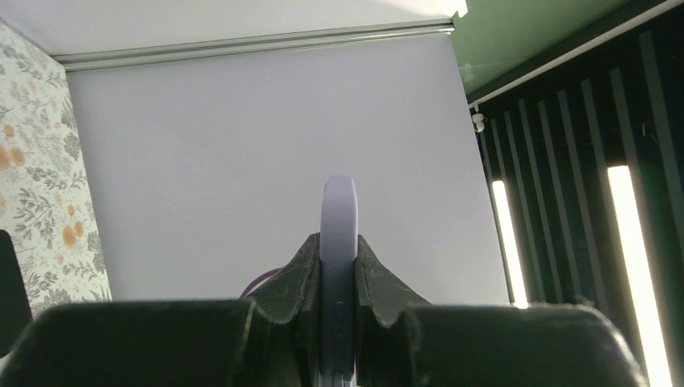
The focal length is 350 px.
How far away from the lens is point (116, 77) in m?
0.775

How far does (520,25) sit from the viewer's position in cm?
151.8

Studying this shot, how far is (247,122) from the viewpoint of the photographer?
0.830 m

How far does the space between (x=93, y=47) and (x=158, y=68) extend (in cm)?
12.4

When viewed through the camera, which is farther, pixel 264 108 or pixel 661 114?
pixel 661 114

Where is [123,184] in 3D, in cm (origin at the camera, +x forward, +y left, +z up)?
(76.8, 49.3, 2.9)

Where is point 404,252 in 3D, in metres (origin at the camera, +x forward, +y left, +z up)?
(0.890, -0.156, -0.143)

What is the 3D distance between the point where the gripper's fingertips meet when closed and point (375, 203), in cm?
73.7

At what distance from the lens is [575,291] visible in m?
2.180

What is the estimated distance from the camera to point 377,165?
88.8 centimetres

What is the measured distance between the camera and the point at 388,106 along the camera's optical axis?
90.3cm

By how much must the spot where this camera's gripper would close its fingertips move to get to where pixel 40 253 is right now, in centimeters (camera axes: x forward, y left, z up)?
(38.1, 46.6, -6.9)

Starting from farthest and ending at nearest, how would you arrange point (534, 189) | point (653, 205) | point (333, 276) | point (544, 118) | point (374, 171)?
point (534, 189) → point (544, 118) → point (653, 205) → point (374, 171) → point (333, 276)

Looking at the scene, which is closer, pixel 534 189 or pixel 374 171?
pixel 374 171

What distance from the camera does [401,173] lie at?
0.899 meters

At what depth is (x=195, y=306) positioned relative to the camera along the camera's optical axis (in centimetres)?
3.4

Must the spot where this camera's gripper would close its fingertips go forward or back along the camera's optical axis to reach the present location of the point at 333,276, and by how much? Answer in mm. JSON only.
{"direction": "back", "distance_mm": 42}

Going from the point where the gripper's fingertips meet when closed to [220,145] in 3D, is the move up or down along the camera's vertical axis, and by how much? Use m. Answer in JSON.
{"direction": "up", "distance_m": 0.140}

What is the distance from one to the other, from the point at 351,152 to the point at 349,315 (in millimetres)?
784

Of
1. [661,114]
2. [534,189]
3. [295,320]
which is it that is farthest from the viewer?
[534,189]

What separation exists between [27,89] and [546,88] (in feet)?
7.683

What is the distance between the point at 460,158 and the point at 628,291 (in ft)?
5.466

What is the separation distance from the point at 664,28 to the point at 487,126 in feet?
4.074

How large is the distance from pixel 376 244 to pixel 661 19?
1.632 meters

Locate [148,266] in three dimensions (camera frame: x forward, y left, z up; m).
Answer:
(0.770, 0.436, -0.155)

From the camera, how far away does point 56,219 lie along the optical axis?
0.588 metres

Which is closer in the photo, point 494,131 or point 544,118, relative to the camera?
point 544,118
